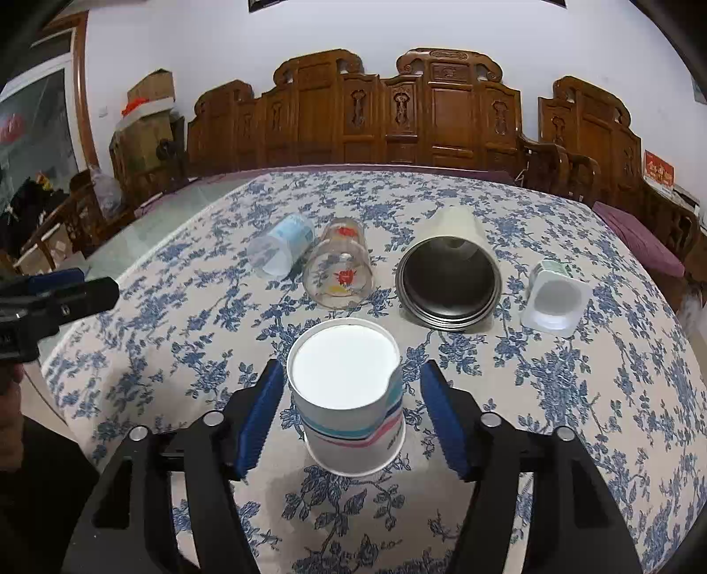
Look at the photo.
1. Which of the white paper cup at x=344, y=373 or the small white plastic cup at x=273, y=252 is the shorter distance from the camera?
Closer: the white paper cup
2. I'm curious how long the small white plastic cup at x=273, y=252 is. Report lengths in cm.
9.3 cm end to end.
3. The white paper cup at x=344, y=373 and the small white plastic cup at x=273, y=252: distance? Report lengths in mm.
Around 223 mm.
